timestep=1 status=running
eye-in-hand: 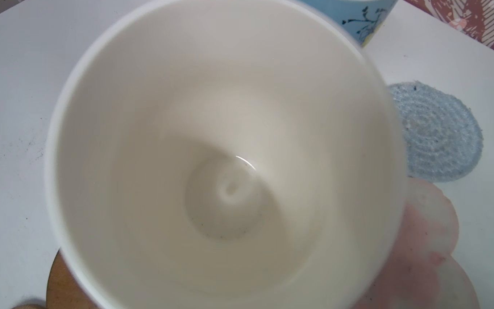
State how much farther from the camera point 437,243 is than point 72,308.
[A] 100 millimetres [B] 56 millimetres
[B]
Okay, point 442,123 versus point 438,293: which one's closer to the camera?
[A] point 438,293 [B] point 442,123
[A]
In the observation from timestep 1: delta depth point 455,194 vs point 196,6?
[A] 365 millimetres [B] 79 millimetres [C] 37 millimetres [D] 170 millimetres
[D]
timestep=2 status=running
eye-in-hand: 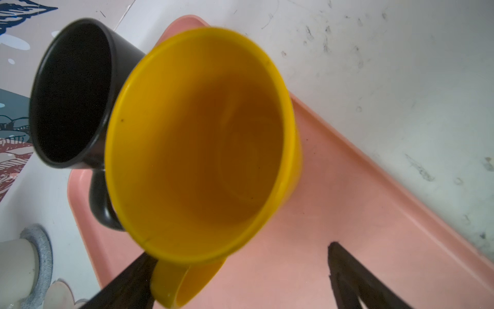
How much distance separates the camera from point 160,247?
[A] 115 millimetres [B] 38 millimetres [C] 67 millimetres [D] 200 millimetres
[C]
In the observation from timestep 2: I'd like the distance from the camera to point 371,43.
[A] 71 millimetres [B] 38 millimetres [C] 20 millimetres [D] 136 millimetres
[D]
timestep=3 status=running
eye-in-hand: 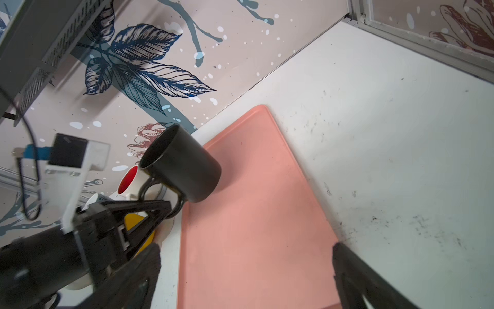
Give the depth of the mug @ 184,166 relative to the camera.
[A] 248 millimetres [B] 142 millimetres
[A]
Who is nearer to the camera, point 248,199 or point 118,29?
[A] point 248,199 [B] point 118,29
[A]
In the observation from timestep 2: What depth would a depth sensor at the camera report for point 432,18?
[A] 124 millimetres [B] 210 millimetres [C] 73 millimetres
[A]
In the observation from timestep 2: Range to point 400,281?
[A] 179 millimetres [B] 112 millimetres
[B]
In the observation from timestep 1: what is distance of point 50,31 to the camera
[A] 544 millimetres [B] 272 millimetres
[B]
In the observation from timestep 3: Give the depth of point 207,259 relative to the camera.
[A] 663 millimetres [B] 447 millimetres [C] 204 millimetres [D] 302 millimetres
[D]
